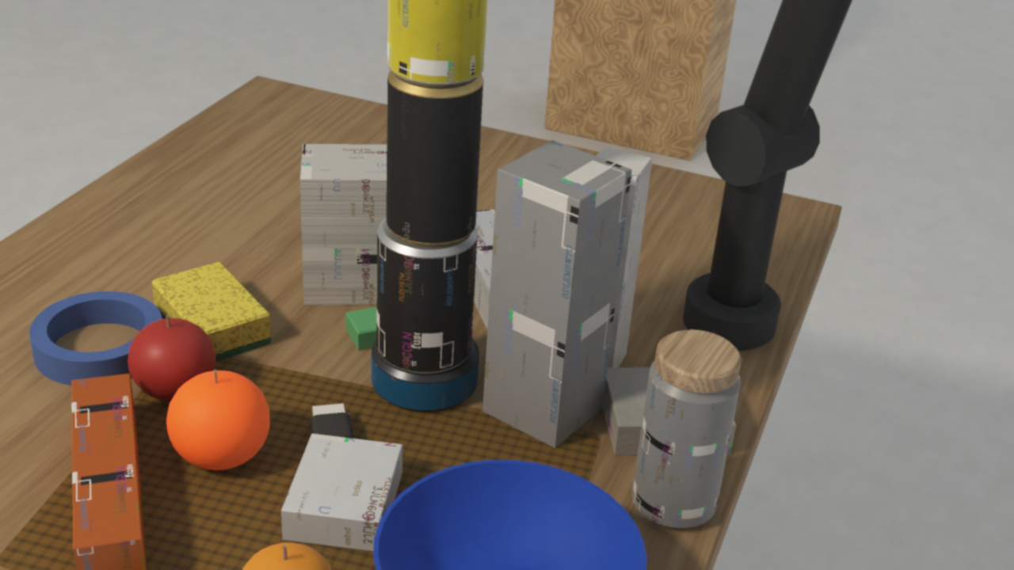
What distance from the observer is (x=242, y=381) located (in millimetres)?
896

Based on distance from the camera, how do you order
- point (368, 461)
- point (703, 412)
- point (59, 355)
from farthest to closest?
point (59, 355)
point (368, 461)
point (703, 412)

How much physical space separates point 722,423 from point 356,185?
14.88 inches

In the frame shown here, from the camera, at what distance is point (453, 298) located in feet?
3.053

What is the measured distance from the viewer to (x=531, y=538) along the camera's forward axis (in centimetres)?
85.0

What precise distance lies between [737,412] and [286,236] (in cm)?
46.2

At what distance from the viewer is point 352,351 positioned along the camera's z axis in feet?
3.428

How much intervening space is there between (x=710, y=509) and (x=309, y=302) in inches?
15.97

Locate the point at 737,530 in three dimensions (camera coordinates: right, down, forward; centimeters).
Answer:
(32.6, 34.6, 178.5)

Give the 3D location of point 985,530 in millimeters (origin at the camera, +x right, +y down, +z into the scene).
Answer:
(686, 352, 1816)

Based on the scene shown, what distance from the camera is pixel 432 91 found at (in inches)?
33.25

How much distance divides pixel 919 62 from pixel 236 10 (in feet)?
6.042

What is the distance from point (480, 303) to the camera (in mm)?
1096

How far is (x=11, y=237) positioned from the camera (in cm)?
116.6

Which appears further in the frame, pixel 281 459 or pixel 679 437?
pixel 281 459

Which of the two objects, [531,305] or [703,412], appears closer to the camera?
[703,412]

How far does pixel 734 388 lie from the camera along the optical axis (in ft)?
2.735
